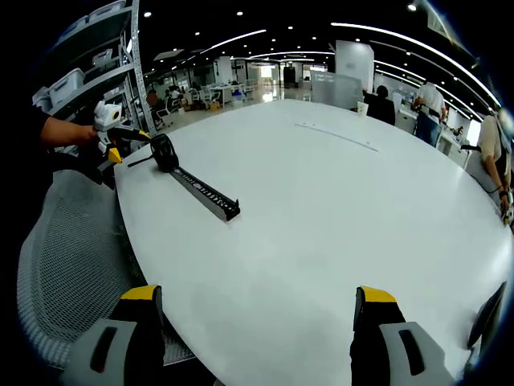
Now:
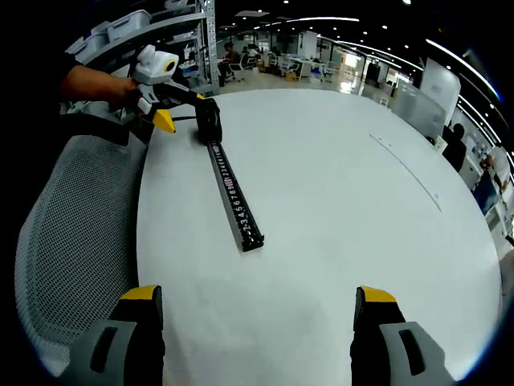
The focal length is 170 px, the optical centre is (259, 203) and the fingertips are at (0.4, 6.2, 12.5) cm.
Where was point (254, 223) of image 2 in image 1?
[237, 204]
